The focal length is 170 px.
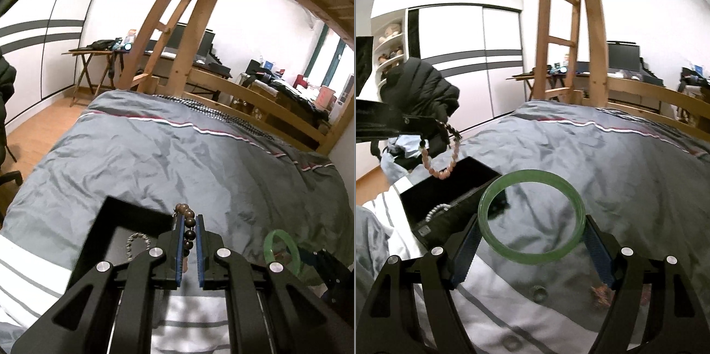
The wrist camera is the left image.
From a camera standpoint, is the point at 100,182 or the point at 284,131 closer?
the point at 100,182

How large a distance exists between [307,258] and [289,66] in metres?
2.168

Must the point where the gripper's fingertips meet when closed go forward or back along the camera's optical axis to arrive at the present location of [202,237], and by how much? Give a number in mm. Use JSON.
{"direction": "back", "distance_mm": 40}

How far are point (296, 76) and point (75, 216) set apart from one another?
225.7 cm

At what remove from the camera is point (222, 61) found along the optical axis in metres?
1.612

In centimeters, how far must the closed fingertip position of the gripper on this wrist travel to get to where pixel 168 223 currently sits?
14.3

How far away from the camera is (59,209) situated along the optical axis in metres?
0.260

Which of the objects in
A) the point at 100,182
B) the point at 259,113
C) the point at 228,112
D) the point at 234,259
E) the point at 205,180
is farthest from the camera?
the point at 259,113

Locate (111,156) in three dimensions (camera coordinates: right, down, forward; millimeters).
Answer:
(-157, -49, 378)

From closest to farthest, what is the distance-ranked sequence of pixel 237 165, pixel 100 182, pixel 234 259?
pixel 234 259, pixel 100 182, pixel 237 165

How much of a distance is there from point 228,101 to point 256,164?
5.612ft

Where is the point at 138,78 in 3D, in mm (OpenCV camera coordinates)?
(-177, -430, 636)

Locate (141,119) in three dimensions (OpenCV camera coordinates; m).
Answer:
(-0.121, -0.192, 0.532)

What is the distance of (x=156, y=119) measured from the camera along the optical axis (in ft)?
1.796

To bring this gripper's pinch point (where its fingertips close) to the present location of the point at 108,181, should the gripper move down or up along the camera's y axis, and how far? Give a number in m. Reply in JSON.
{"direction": "up", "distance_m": 0.030}

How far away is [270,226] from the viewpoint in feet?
1.200

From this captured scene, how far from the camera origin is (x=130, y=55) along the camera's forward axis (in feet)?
1.540

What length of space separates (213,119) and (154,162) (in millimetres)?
363

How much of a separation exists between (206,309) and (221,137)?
522 mm

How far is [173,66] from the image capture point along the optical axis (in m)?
0.734

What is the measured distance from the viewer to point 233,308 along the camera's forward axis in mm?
42

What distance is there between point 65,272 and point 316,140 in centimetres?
136.1

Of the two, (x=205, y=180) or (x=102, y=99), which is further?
(x=102, y=99)

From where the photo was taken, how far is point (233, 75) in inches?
65.64

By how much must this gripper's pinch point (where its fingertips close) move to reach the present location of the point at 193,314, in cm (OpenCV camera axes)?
(0.8, 16.2, 5.5)

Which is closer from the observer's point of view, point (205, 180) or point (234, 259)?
point (234, 259)

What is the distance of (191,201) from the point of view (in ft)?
1.144
